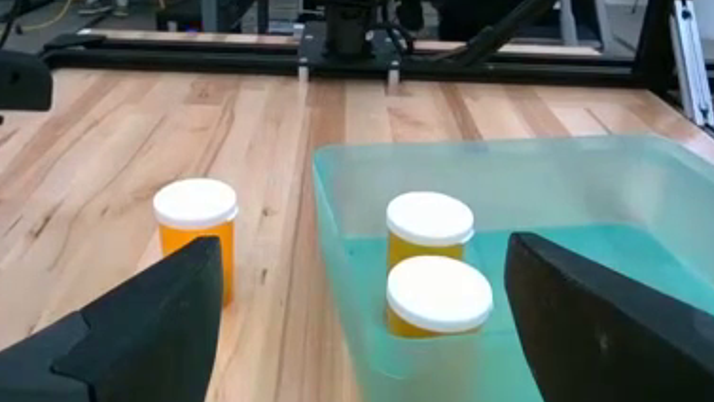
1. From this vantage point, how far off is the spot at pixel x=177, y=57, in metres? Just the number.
0.742
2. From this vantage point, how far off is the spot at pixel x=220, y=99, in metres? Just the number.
0.667
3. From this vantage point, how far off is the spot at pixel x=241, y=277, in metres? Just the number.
0.391
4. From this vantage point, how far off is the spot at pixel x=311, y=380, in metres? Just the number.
0.322
